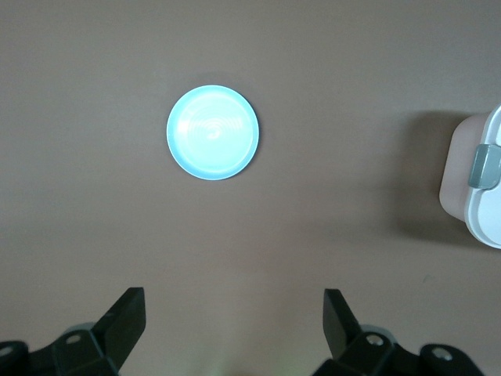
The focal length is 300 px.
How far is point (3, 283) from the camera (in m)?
0.707
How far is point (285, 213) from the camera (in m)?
0.632
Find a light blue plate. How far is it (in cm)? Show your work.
Pixel: (213, 131)
Opposite edges: (212, 85), (212, 179)
Size in the image = 179 - 85 = 94 px
Real size ≈ 18.5 cm
Depth = focal length × real size / size in the image = 300 × 18.5 / 94 = 59.0 cm
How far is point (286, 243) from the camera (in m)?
0.641
